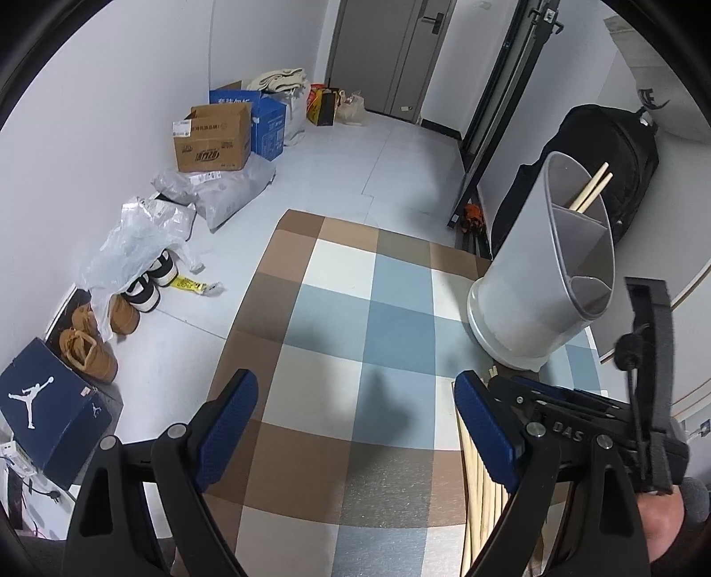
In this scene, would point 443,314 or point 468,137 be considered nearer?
point 443,314

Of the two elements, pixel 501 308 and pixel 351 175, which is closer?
pixel 501 308

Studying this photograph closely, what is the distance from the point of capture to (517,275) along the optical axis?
0.606ft

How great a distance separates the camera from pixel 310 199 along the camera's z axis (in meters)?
1.013

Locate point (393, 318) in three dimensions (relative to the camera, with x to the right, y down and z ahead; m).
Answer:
(0.034, 0.013, 0.243)

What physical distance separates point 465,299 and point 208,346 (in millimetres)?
600

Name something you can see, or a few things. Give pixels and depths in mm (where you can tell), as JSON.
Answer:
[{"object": "black backpack", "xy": [622, 169]}, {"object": "shoe box", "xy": [45, 413]}, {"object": "holder", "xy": [547, 284], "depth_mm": 158}]

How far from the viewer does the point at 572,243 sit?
0.179 metres

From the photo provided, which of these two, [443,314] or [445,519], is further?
[443,314]

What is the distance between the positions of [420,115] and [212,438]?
2.530m

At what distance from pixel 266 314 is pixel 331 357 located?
0.064 meters

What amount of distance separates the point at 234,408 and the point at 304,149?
4.800 feet

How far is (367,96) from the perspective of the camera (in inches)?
73.50

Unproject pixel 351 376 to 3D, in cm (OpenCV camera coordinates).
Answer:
(-0.3, 5.6, 20.4)

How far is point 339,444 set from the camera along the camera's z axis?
0.171 m

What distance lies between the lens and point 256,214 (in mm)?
906

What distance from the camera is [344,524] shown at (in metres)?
0.137

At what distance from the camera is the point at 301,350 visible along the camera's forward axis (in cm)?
20.8
